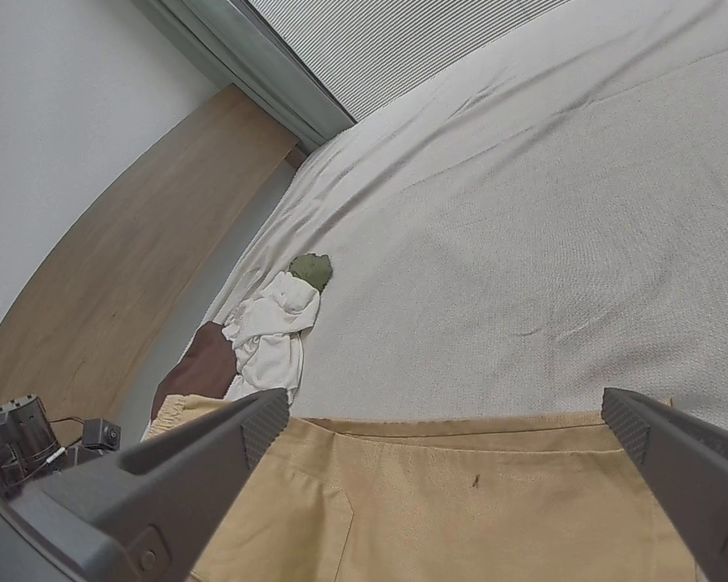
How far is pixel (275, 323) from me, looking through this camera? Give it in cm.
Depth: 54.0 centimetres.

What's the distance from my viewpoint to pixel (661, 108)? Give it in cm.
It's roughly 23.1 centimetres from the lens.

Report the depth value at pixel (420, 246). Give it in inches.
Pixel (420, 246) sits about 17.1 inches away.

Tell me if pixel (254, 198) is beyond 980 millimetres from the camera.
Yes.

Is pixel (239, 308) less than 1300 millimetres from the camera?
Yes.

